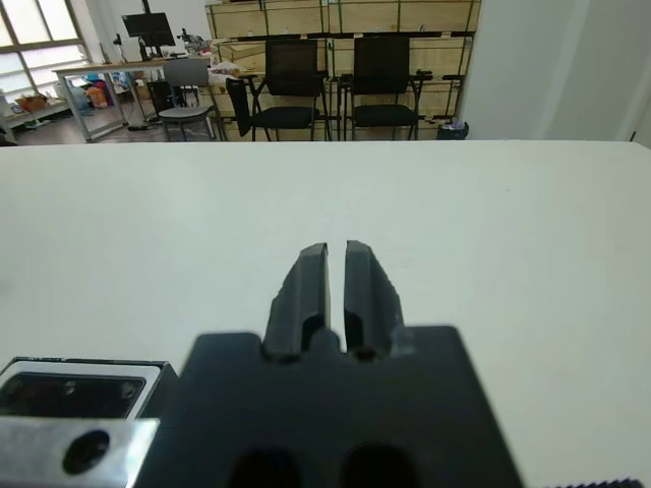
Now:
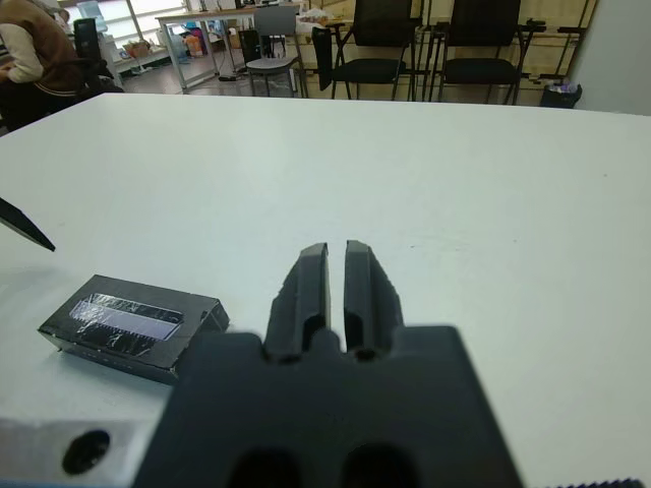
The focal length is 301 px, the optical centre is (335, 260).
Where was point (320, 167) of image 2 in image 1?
[255, 205]
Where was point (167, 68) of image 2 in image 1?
[67, 121]
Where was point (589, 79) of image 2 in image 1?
[473, 117]
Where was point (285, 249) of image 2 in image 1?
[231, 290]
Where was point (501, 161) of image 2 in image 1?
[420, 187]
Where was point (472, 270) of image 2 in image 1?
[417, 284]
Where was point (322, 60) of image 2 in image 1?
[239, 108]
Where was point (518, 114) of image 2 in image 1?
[424, 147]
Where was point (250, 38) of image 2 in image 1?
[161, 88]
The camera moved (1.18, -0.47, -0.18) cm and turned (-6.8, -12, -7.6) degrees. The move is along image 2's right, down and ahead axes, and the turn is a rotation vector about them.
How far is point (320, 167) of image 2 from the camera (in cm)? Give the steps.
Same point in image 1: (255, 205)
Lens distortion: small
With the camera's turn undone = (255, 205) rotated by (6.8, 12, 7.6) degrees = (329, 163)
Parallax in x = 329 - 320 = 9 px, too small to triangulate
Depth by eye: about 41.3 cm
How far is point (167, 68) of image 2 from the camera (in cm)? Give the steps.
Same point in image 1: (67, 121)
Lens distortion: small
With the camera's turn undone = (67, 121) rotated by (6.8, 12, 7.6) degrees = (171, 70)
Parallax in x = 171 - 167 = 4 px, too small to triangulate
Depth by eye: about 425.6 cm
